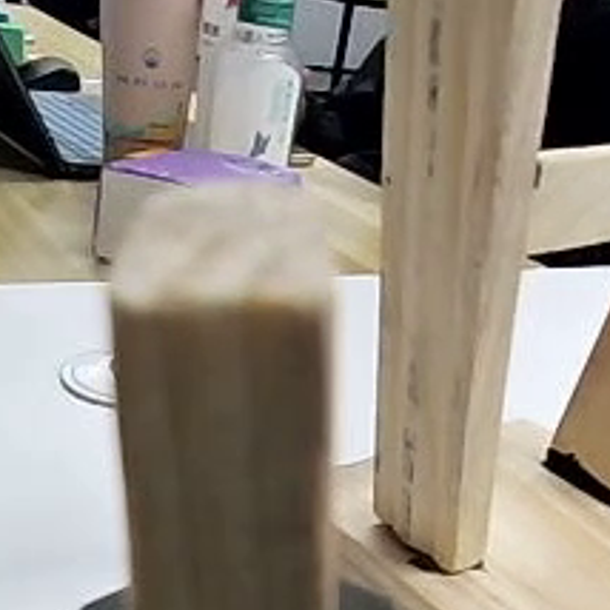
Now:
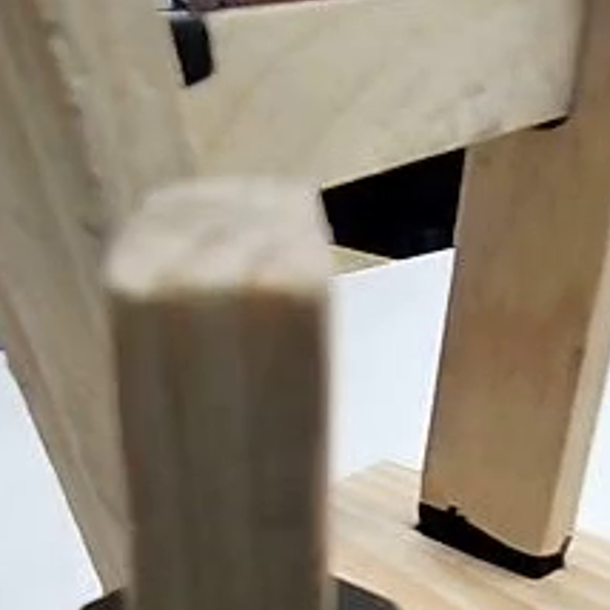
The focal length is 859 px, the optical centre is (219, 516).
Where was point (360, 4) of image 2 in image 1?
out of view
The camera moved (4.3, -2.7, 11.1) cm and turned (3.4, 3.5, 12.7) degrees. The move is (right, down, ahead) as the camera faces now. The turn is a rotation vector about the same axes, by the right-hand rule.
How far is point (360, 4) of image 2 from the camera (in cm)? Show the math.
In image 1: out of view, so can't triangulate
Estimated depth: about 12.0 cm
